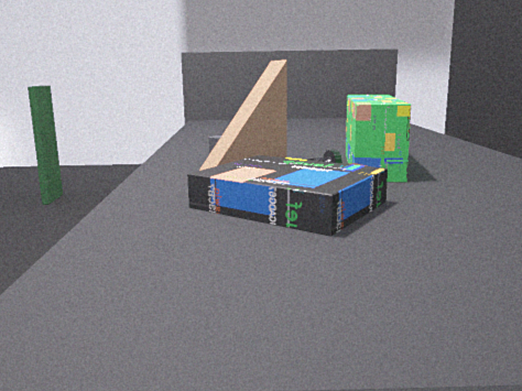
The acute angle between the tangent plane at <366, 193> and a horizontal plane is 90°.
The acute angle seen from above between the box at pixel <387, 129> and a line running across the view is 83°.
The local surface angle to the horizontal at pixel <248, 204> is 90°.
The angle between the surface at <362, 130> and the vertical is 0°.
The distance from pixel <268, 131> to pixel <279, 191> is 169 mm.
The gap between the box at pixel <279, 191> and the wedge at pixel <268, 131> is 6 mm.
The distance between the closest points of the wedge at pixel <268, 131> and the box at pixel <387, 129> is 78 mm.
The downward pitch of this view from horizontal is 15°.
